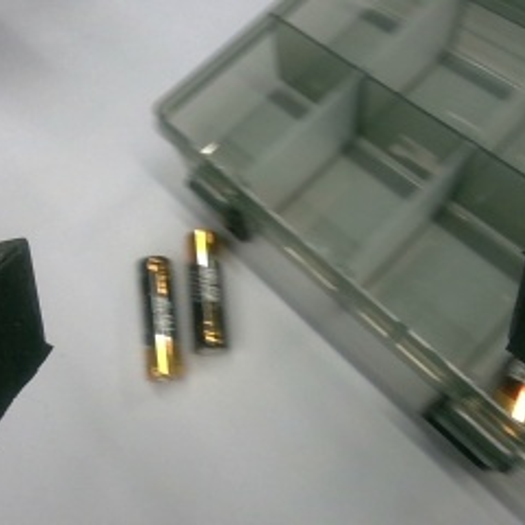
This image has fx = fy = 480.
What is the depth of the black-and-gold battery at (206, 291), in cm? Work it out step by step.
True span ≈ 4.8 cm
Edge pixels: (202, 230), (211, 350)
Apparent span = √((211 - 202)² + (350 - 230)²) = 120 px
Distance = focal length × true span / apparent span = 480 × 4.8 / 120 = 19.2 cm
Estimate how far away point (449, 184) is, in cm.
17.1
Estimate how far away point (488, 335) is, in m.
0.171
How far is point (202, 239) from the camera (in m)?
0.191
